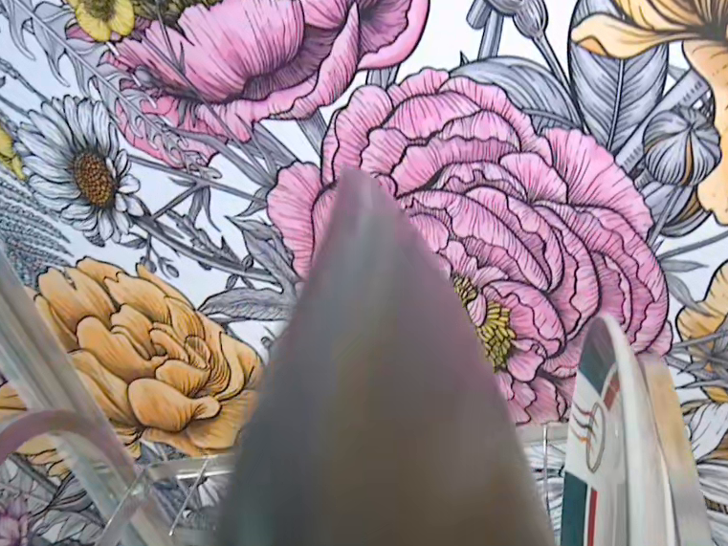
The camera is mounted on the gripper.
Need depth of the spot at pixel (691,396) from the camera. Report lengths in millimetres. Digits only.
477
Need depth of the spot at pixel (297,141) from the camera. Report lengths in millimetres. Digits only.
554
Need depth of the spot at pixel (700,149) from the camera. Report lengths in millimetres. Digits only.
400
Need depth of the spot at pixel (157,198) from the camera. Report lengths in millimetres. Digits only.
649
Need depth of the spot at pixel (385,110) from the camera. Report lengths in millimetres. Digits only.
505
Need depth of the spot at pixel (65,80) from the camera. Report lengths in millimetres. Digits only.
630
